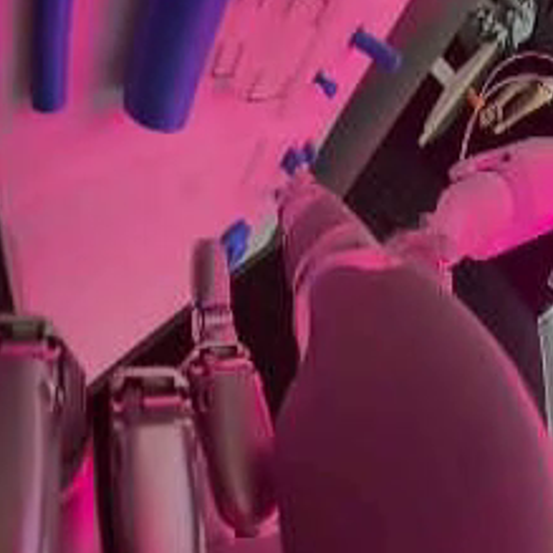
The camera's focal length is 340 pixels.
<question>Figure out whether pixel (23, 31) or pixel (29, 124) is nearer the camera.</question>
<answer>pixel (23, 31)</answer>
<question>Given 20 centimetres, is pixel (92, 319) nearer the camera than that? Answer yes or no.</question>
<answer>No</answer>
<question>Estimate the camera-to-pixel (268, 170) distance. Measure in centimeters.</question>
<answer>35.4</answer>
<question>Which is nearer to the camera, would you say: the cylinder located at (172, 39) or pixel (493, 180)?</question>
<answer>cylinder located at (172, 39)</answer>
